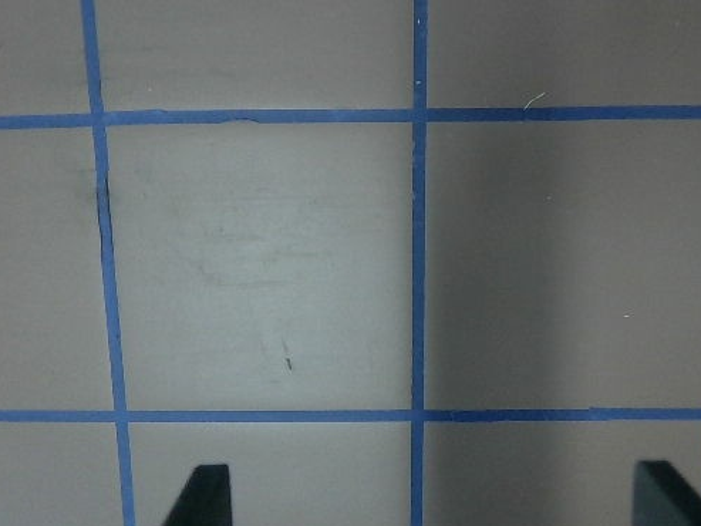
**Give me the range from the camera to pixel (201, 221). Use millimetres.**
510 mm

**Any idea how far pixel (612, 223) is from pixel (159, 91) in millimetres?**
354 mm

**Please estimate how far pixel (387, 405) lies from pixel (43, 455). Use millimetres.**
287 mm

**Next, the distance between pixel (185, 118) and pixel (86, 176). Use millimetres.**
90 mm

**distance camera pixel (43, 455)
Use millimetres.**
560 mm

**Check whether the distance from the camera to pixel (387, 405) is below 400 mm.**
no

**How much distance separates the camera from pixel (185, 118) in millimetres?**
493 mm

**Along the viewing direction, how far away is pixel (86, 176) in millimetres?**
507 mm

